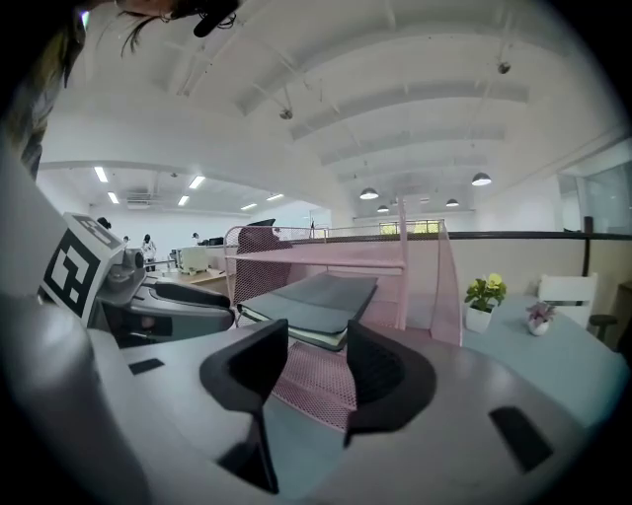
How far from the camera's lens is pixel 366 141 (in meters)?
3.270

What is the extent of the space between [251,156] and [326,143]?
1.991m

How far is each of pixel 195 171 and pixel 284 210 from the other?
3859 millimetres

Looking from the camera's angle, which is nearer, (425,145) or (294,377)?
(294,377)

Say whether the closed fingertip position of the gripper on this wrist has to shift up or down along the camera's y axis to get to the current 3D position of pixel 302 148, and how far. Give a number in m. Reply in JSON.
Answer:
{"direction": "up", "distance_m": 2.756}

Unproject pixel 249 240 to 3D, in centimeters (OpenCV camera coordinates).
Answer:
(-11.3, -1.5, 23.8)

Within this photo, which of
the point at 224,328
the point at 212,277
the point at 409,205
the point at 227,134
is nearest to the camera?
the point at 224,328

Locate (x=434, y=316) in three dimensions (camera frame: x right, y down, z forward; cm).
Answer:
(29.4, 16.7, 29.3)

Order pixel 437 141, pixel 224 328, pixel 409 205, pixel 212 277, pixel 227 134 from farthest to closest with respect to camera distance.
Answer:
1. pixel 409 205
2. pixel 437 141
3. pixel 227 134
4. pixel 212 277
5. pixel 224 328

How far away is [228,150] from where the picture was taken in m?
2.215

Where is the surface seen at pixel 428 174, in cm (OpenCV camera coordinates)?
(345.6, -232.6, 368.8)

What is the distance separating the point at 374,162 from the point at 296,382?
4.963 meters

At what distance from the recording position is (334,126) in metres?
2.889

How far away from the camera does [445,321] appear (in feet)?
0.689

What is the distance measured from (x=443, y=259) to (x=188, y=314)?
413 millimetres

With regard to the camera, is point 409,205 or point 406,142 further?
point 409,205

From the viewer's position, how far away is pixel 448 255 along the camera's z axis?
0.738 ft

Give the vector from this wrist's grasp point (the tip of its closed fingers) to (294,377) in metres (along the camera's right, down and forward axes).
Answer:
(-0.034, 0.188, 0.120)

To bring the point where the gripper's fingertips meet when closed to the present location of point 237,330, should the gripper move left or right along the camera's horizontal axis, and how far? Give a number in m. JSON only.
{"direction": "left", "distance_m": 0.035}

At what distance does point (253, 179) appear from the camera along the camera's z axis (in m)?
2.799

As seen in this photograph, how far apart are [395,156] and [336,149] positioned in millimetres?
1683

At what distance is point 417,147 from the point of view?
2998 millimetres

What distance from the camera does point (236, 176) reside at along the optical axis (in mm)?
2495

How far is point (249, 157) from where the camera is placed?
8.462ft

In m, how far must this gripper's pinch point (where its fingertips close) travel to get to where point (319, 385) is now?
0.213

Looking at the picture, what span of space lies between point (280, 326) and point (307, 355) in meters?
0.272

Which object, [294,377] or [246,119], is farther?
[246,119]
